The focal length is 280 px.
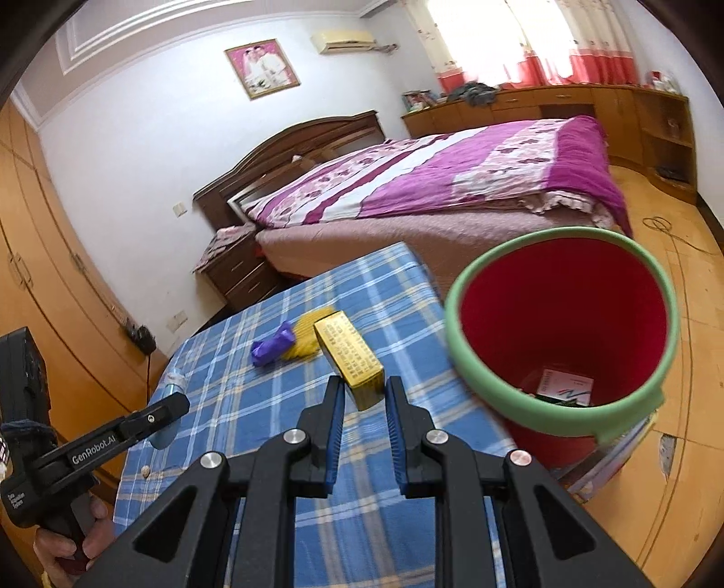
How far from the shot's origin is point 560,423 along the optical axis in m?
0.144

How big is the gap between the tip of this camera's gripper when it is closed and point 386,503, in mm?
111

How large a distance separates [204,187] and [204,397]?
6.371 ft

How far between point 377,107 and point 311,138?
1.105 meters

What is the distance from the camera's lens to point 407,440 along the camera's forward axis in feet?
0.254

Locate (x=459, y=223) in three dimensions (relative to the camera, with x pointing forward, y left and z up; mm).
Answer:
(696, -262, 247)

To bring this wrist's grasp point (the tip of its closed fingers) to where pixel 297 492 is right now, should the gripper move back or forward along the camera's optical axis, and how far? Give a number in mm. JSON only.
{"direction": "back", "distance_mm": 65}

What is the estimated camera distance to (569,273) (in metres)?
0.281

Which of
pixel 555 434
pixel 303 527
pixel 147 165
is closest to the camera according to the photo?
pixel 555 434

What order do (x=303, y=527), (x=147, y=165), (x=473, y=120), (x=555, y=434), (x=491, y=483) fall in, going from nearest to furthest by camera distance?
(x=491, y=483) < (x=555, y=434) < (x=303, y=527) < (x=147, y=165) < (x=473, y=120)

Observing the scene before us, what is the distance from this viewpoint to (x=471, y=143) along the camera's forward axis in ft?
4.066

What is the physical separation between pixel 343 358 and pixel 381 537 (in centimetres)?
14.3

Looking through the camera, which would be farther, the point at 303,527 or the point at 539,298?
the point at 539,298

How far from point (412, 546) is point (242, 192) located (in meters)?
2.244

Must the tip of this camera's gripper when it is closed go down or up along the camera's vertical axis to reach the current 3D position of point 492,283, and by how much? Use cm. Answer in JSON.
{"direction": "up", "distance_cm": 7.4}

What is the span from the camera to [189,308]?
71.54 inches

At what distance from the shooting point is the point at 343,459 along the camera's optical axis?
0.214 metres

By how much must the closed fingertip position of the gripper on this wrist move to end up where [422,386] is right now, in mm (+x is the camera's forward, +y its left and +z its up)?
(113, -53, -28)

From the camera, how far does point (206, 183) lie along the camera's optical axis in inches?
67.14

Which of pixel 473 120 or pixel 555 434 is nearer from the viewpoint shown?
pixel 555 434

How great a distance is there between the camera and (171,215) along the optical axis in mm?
1591

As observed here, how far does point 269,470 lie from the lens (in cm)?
6.1

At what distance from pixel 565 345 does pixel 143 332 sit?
190.5cm

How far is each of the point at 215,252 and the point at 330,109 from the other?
1.858 metres

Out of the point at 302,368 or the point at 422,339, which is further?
the point at 302,368

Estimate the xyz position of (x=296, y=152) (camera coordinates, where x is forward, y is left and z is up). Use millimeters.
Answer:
(2083, 581, 1414)

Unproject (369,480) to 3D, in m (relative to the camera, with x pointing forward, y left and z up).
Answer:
(0.190, -0.005, -0.130)
